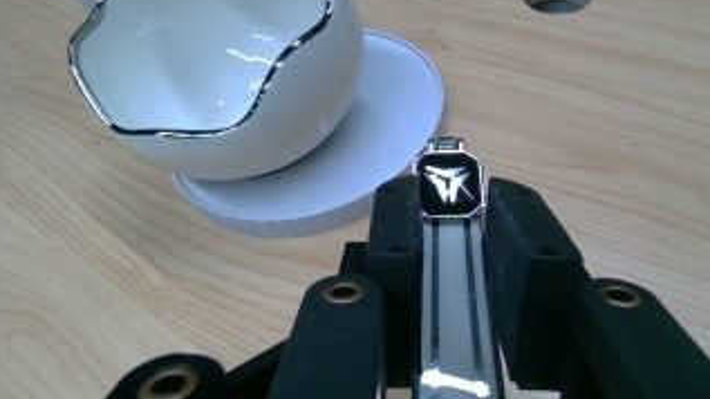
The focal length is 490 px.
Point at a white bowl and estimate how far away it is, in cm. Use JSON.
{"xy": [213, 48], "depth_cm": 28.1}
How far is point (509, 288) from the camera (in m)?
0.083
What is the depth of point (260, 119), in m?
0.204
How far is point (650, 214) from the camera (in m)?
0.235
